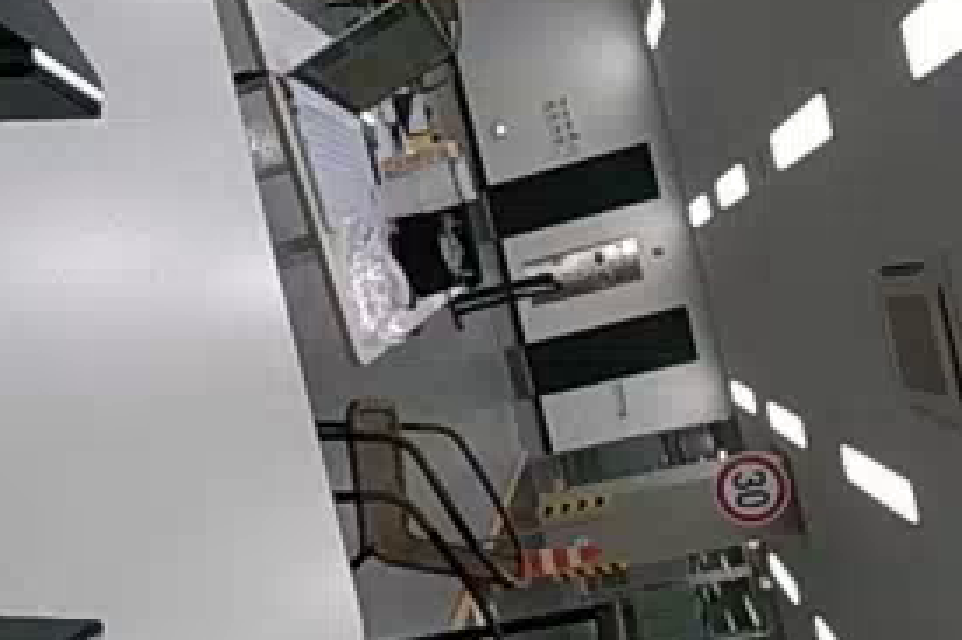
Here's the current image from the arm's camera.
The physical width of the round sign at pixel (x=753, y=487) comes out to 42.3 cm.
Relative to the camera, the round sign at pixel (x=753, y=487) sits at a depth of 467.5 cm.
